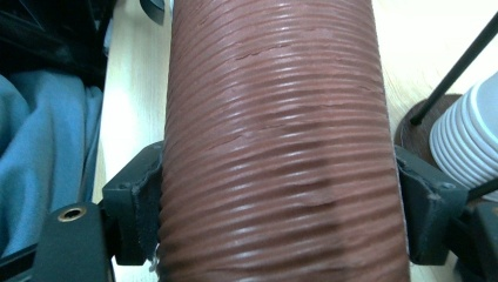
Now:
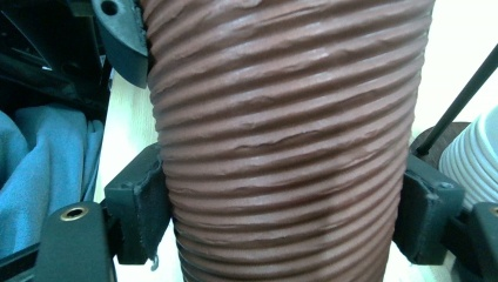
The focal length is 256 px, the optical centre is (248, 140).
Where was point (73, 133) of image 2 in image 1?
[72, 98]
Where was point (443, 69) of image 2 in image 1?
[443, 42]
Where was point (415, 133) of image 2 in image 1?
[409, 104]
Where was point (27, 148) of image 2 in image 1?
[28, 111]
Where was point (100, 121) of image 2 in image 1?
[98, 87]
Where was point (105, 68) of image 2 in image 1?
[99, 33]
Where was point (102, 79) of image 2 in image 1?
[97, 44]
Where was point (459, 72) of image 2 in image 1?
[460, 44]
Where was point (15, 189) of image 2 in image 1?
[21, 149]
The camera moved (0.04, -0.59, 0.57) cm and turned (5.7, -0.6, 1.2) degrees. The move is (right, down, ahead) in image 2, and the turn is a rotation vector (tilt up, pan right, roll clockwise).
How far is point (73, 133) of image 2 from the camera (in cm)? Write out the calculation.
Same point in image 1: (72, 98)
Lens distortion: small
Corrected for the turn = (72, 98) rotated by (-5.7, 0.6, -1.2) degrees = (77, 128)
Parallax in y = 128 - 133 = -5 px, too small to triangulate
Depth ≈ 23.5 cm
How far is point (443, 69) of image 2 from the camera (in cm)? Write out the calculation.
Same point in image 1: (443, 42)
Lens distortion: small
Corrected for the turn = (443, 42) rotated by (-5.7, 0.6, -1.2) degrees = (439, 66)
Parallax in x = 439 - 443 = -4 px, too small to triangulate
Depth ≈ 25.9 cm
